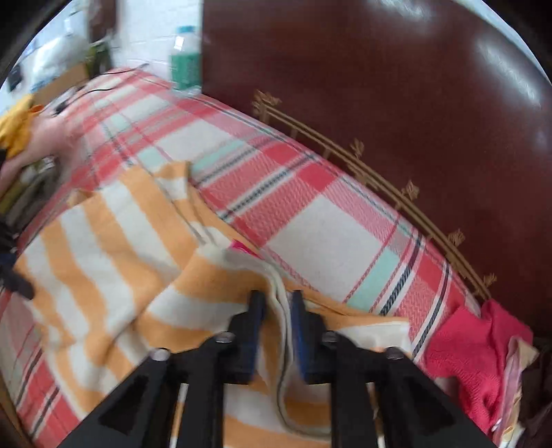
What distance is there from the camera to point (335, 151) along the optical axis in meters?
0.236

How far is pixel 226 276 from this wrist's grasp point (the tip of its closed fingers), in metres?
0.037

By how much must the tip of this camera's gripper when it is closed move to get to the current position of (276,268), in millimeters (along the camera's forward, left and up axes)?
(34, 1, 15)

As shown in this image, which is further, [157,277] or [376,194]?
[376,194]

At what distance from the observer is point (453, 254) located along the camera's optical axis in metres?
0.186

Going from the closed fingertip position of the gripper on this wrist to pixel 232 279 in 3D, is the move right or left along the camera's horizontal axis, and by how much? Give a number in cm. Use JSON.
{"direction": "left", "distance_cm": 2.5}

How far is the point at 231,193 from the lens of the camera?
19.4 centimetres

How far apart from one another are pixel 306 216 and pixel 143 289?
0.480 ft

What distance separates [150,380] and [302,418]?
10.3 centimetres

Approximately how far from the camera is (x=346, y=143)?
0.219 metres

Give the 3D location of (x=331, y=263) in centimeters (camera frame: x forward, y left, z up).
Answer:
(17.1, -4.6, -1.9)

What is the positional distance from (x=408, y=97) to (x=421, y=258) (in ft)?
0.532

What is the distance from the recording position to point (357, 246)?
0.181 m

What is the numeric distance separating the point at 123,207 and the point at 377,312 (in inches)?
9.49

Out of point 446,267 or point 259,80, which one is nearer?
point 446,267

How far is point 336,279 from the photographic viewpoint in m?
0.165

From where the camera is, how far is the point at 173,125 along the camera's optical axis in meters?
0.246

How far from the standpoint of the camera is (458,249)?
180 millimetres

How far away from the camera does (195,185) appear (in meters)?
0.194

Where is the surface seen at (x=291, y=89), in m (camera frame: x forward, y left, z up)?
(0.211, -0.019, 0.184)

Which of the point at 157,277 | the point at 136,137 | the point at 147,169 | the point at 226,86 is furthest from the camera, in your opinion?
the point at 226,86

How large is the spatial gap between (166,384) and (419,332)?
19.4cm

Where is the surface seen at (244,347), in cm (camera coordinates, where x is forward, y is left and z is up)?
(7.5, 1.2, -4.2)

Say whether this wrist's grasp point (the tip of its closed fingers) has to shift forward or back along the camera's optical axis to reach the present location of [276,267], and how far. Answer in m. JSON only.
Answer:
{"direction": "forward", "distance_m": 0.034}

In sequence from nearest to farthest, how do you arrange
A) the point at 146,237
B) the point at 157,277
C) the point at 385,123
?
the point at 157,277, the point at 146,237, the point at 385,123

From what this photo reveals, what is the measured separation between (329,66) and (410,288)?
0.776 feet

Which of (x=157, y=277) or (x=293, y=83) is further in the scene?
(x=293, y=83)
